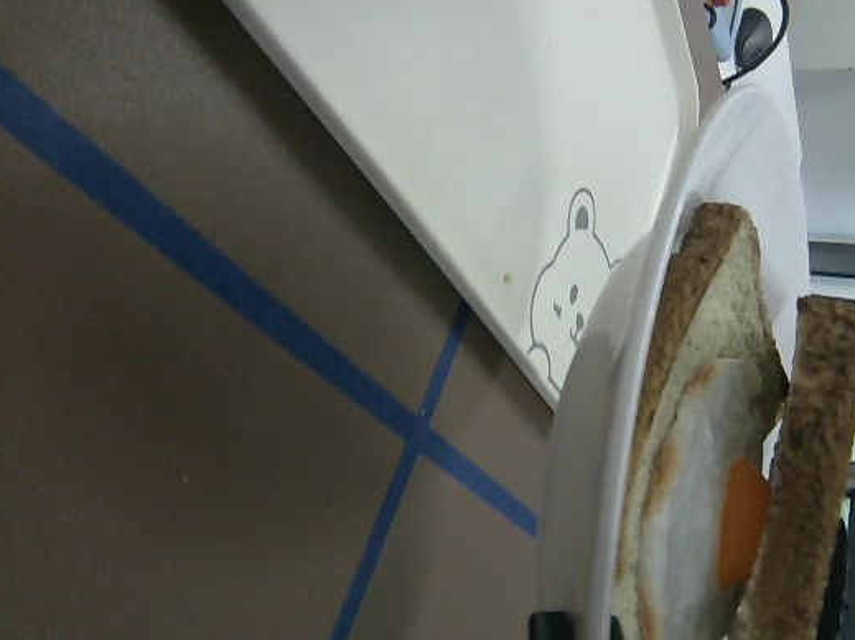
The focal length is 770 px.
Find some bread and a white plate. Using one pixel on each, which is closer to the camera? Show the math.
Bread: pixel (780, 607), depth ≈ 16.2 cm
White plate: pixel (740, 162), depth ≈ 23.5 cm
Compare the depths: 16.2 < 23.5
Closer: bread
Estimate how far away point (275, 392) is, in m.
0.222
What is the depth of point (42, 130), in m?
0.158
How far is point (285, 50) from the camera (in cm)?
20.2
